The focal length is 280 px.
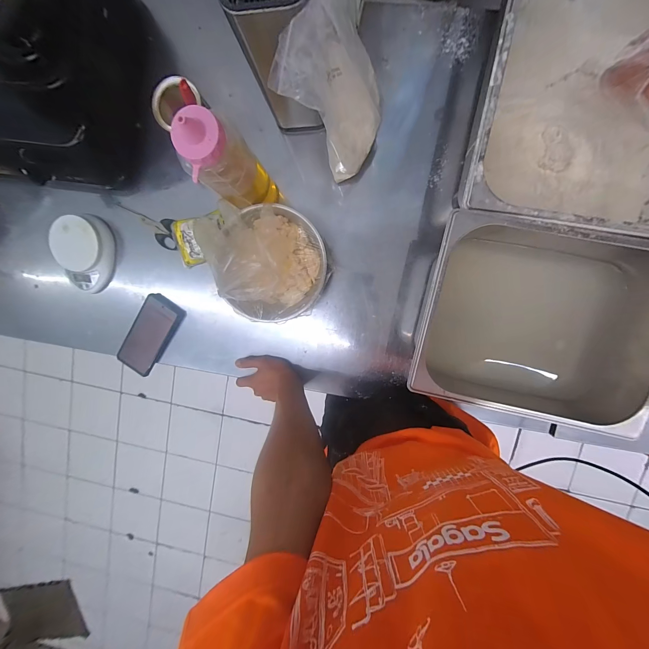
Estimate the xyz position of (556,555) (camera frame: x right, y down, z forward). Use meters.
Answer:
(0.146, 0.146, 0.176)

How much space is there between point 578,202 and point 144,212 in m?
0.786

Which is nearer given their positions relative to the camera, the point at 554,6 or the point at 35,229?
the point at 554,6

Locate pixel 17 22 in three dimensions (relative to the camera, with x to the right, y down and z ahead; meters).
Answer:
(-0.452, -0.445, 0.413)

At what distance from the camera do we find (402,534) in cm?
24.3

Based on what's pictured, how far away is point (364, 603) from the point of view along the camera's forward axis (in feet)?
0.641

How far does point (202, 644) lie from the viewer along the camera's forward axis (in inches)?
8.04

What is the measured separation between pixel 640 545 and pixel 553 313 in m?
0.353

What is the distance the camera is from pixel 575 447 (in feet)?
1.750

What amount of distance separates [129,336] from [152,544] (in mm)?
1717

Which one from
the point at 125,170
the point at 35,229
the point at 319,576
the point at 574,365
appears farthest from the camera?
the point at 35,229

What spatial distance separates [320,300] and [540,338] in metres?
0.376

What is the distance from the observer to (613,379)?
16.24 inches

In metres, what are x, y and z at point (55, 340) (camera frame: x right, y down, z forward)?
(-0.611, 0.037, 0.636)

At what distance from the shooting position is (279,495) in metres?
0.284

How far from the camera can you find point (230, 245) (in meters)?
0.447

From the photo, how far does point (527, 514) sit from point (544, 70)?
2.123ft

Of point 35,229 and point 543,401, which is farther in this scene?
point 35,229

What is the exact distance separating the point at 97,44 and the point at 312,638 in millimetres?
803

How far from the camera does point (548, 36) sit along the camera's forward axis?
45.4 cm

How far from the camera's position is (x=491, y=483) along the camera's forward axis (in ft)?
0.848

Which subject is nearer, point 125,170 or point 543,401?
point 543,401

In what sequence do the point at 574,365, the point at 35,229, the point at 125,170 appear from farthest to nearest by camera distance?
the point at 35,229
the point at 125,170
the point at 574,365
